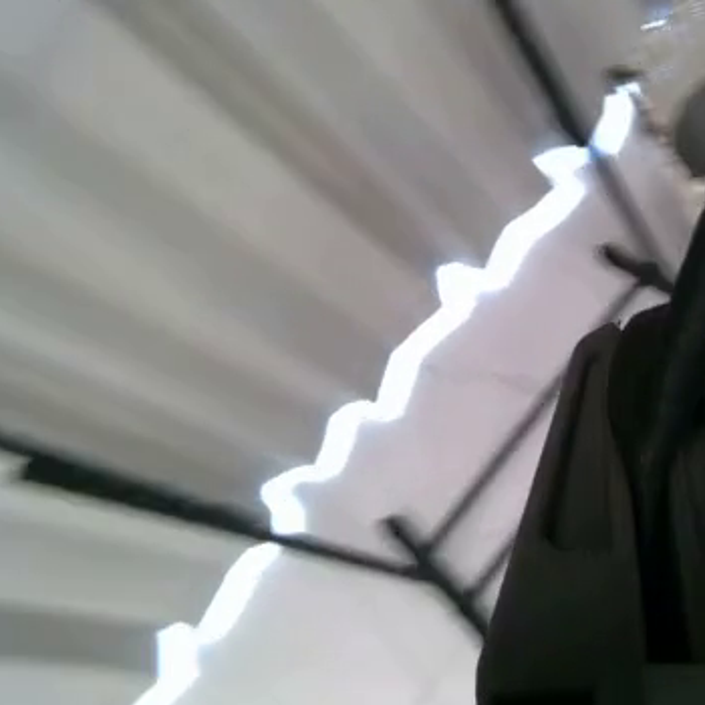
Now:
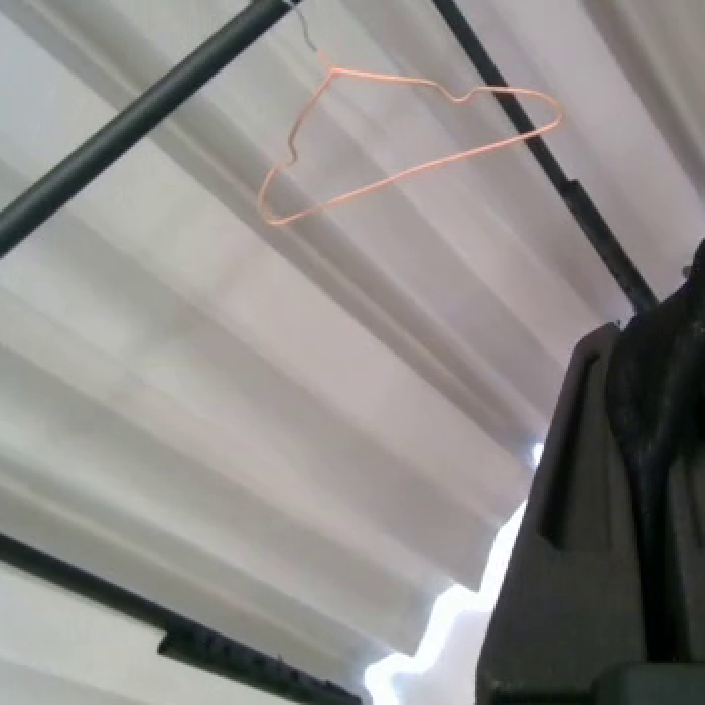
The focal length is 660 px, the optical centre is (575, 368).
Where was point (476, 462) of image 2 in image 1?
[376, 278]
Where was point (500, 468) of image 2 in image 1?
[402, 288]
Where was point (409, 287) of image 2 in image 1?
[289, 71]
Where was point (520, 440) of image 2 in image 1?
[425, 259]
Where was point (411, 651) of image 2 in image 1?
[313, 461]
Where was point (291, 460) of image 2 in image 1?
[161, 271]
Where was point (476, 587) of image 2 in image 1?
[374, 397]
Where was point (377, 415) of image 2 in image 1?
[260, 224]
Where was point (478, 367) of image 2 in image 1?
[375, 173]
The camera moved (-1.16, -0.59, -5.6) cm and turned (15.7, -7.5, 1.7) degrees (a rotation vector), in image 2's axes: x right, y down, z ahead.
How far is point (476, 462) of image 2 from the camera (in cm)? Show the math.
In image 1: (376, 278)
Lens distortion: small
Without the rotation = (376, 278) rotated by (-15.7, 7.5, -1.7) degrees = (468, 465)
Parallax in x = 468 − 476 = -8 px, too small to triangulate
Depth by eye ≈ 147.3 cm
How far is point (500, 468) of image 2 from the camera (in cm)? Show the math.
In image 1: (402, 288)
Lens distortion: small
Without the rotation = (402, 288) rotated by (-15.7, 7.5, -1.7) degrees = (492, 474)
Parallax in x = 492 − 500 = -8 px, too small to triangulate
Depth by eye ≈ 151.7 cm
